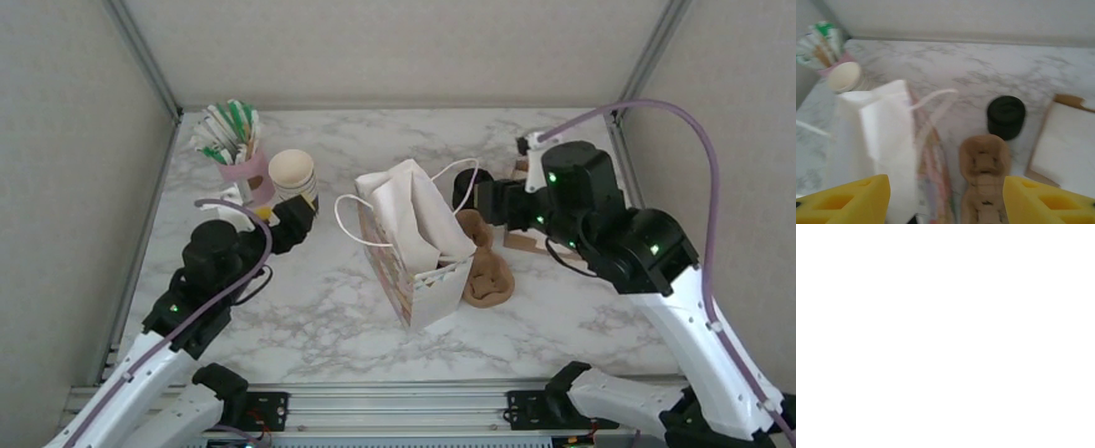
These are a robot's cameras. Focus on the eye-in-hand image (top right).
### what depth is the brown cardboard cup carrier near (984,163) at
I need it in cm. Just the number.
42.1

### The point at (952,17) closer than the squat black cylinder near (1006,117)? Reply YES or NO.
NO

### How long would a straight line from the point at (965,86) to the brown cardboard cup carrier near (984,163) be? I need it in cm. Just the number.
25.0

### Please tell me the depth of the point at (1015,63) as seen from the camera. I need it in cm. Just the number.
57.2

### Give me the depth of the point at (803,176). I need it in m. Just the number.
0.533

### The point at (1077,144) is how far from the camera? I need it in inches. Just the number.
15.7

